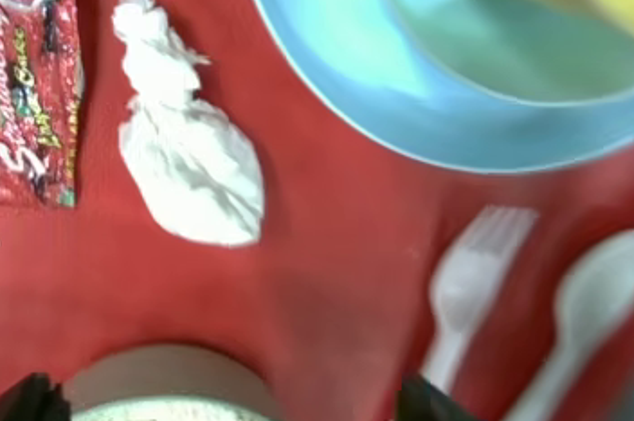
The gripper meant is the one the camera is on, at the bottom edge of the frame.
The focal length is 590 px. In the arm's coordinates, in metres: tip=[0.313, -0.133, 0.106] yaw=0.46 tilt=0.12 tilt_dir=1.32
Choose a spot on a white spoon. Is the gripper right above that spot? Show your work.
White spoon: at (607, 283)
Spot straight below the gripper: (205, 209)
Gap right in the image ≈ 0.157 m
Gap up in the image ≈ -0.044 m
Image right, in the arm's axes = (cos(yaw), sin(yaw)) = (cos(0.46), sin(0.46)) = (0.896, 0.444)
Image up, in the arm's axes = (-sin(yaw), cos(yaw)) = (-0.444, 0.896)
Move = gap right × image right + gap up × image up = 0.157 × (0.896, 0.444) + (-0.044) × (-0.444, 0.896) = (0.160, 0.030) m
Target = tip + move = (0.313, -0.133) + (0.160, 0.030) = (0.473, -0.103) m
Length of the move = √(0.160² + 0.030²) = 0.163 m
Lined up (within 0.02 m)? 0.163 ≥ 0.02, so no
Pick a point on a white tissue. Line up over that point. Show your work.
White tissue: at (186, 152)
Spot straight below the gripper: (205, 209)
Gap right in the image ≈ -0.006 m
Gap up in the image ≈ 0.014 m
Image right, in the arm's axes = (cos(yaw), sin(yaw)) = (cos(0.46), sin(0.46)) = (0.896, 0.444)
Image up, in the arm's axes = (-sin(yaw), cos(yaw)) = (-0.444, 0.896)
Move = gap right × image right + gap up × image up = -0.006 × (0.896, 0.444) + 0.014 × (-0.444, 0.896) = (-0.012, 0.010) m
Target = tip + move = (0.313, -0.133) + (-0.012, 0.010) = (0.301, -0.123) m
Length of the move = √((-0.012)² + 0.010²) = 0.016 m
Lined up before the move (within 0.02 m)? 0.016 < 0.02, so yes
